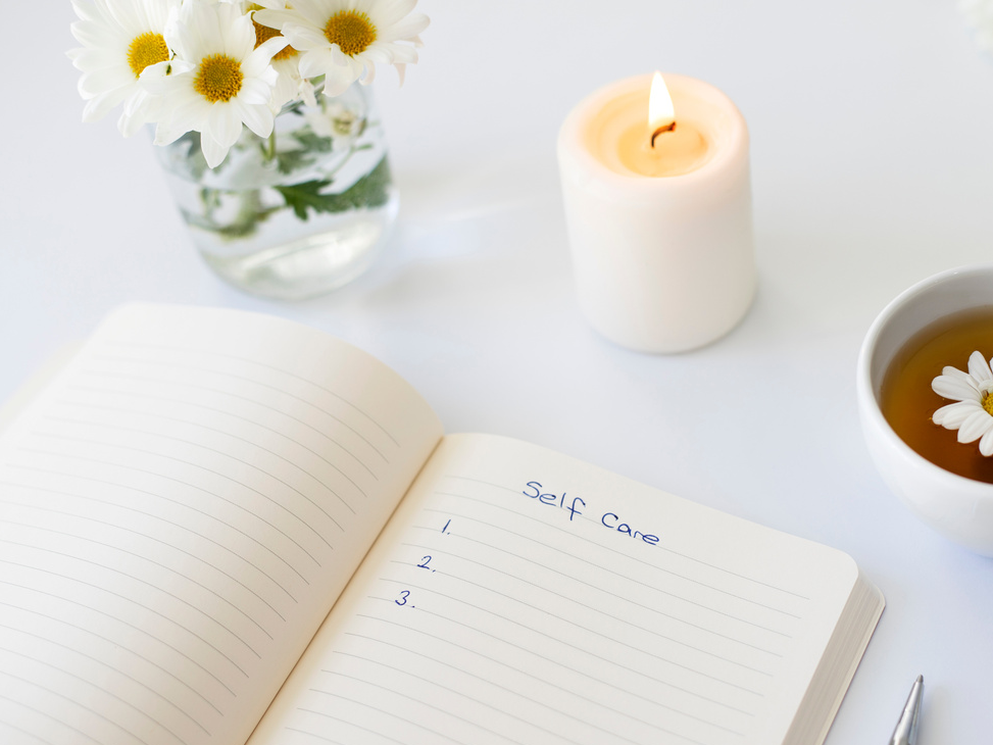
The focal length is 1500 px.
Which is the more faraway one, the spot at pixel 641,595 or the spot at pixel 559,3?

the spot at pixel 559,3

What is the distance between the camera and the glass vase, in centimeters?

approx. 53.8 centimeters

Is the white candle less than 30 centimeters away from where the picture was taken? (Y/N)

N

